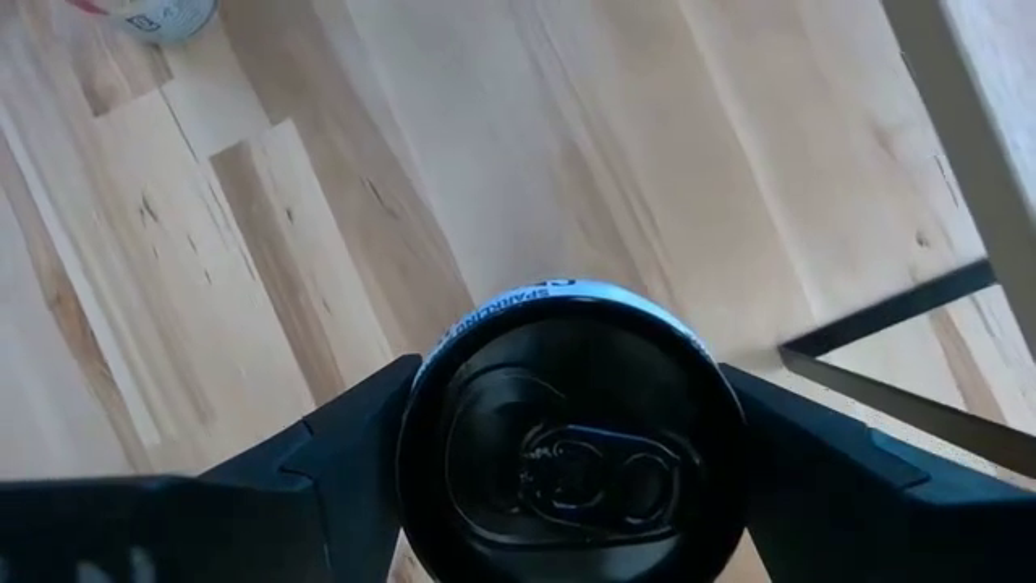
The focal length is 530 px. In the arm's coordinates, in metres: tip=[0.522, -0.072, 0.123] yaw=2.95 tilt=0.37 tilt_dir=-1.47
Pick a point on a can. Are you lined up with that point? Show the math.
Can: at (570, 429)
Going straight down, the gripper lands at: (578, 380)
Gap right in the image ≈ -0.002 m
Gap up in the image ≈ -0.002 m
Image right, in the arm's axes = (cos(yaw), sin(yaw)) = (cos(2.95), sin(2.95)) = (-0.982, 0.190)
Image up, in the arm's axes = (-sin(yaw), cos(yaw)) = (-0.190, -0.982)
Move = gap right × image right + gap up × image up = -0.002 × (-0.982, 0.190) + (-0.002) × (-0.190, -0.982) = (0.002, 0.002) m
Target = tip + move = (0.522, -0.072) + (0.002, 0.002) = (0.524, -0.070) m
Distance to move = √(0.002² + 0.002²) = 0.003 m
Lined up (within 0.02 m)? 0.003 < 0.02, so yes
